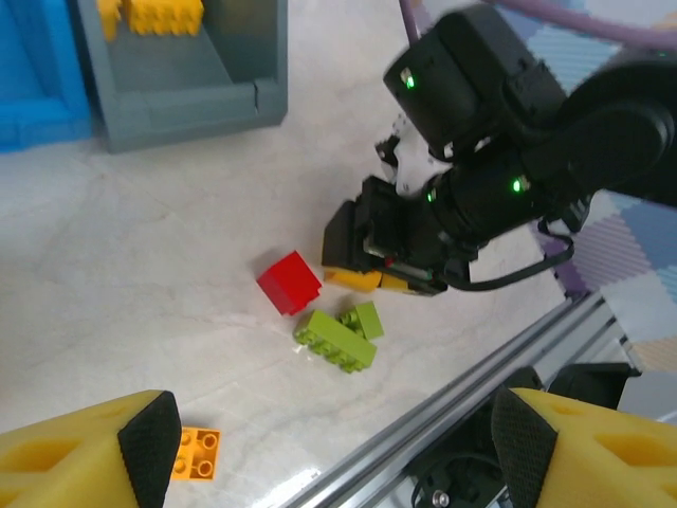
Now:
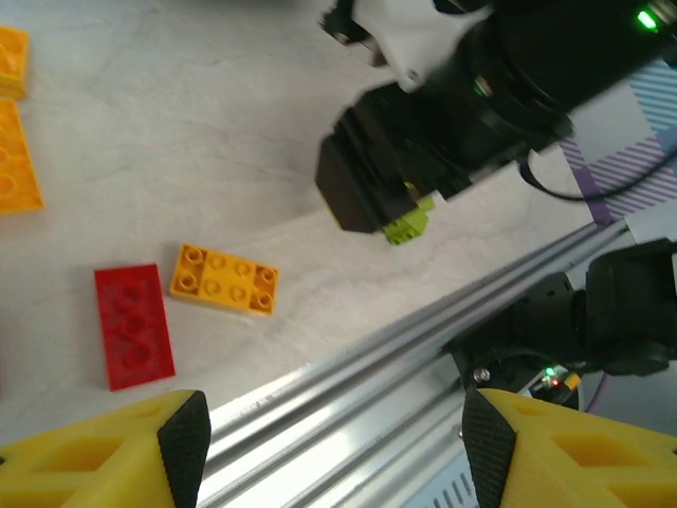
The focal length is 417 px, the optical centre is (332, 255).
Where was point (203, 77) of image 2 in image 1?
[150, 235]
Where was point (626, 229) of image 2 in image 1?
[602, 301]
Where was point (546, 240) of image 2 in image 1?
[513, 332]
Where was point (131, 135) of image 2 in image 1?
[77, 310]
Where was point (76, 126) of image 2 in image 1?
[22, 312]
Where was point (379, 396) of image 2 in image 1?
out of view
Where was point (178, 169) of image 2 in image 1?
[123, 336]
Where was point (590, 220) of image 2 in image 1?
[563, 300]
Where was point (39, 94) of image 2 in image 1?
out of view
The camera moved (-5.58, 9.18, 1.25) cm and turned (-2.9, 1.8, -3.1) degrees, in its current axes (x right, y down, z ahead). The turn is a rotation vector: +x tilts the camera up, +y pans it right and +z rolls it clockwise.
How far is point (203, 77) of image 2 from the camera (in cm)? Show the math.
Same point in image 1: (150, 235)
Lens distortion: small
Corrected for the turn = (150, 235) rotated by (2.9, -1.8, 3.1) degrees = (135, 203)
Parallax in y = 203 - 77 = 126 px
Pixels from centre = 203 - 255 = -52 px
Depth = (focal length * move down - pixels from centre * move ahead) / parallax = (417 * 9.18 - (-52) * 1.25) / 126 = (3828.06 - (-65)) / 126 = 3893.06 / 126 = 30.9 cm
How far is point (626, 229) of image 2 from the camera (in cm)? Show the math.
Same point in image 1: (602, 301)
Lens distortion: small
Corrected for the turn = (602, 301) rotated by (2.9, -1.8, 3.1) degrees = (580, 293)
Parallax in y = 293 - 229 = 64 px
Pixels from centre = 293 - 255 = 38 px
Depth = (focal length * move down - pixels from centre * move ahead) / parallax = (417 * 9.18 - 38 * 1.25) / 64 = (3828.06 - 47.5) / 64 = 3780.56 / 64 = 59.1 cm
